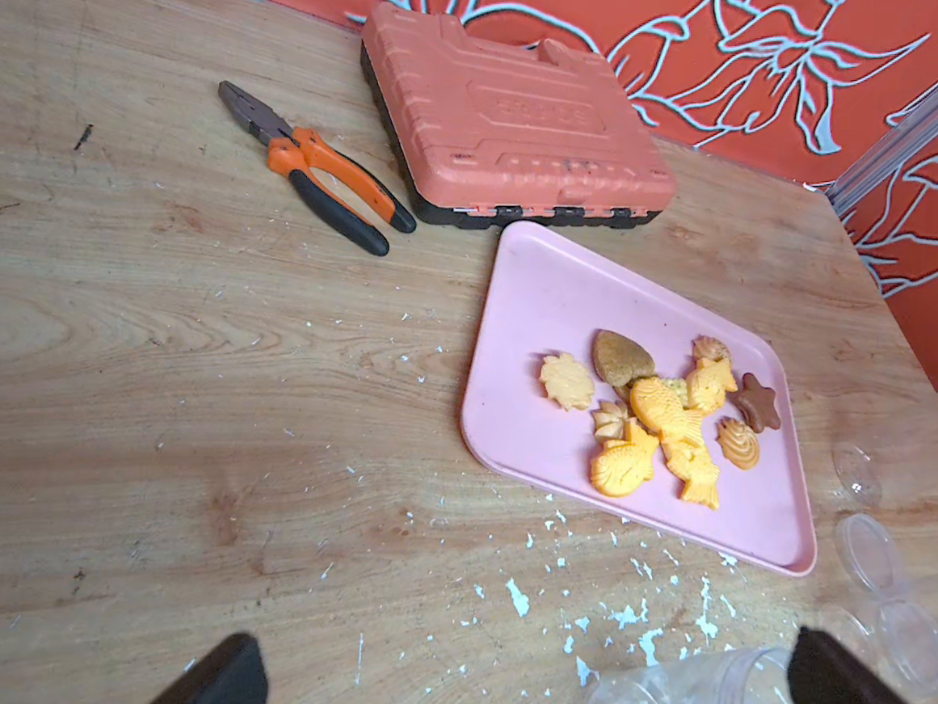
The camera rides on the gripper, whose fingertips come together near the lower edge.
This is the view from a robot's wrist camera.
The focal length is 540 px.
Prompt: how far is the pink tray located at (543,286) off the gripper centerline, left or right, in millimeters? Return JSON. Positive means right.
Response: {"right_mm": 18}

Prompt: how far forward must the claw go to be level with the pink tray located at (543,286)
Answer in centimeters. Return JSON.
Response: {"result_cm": 36.5}

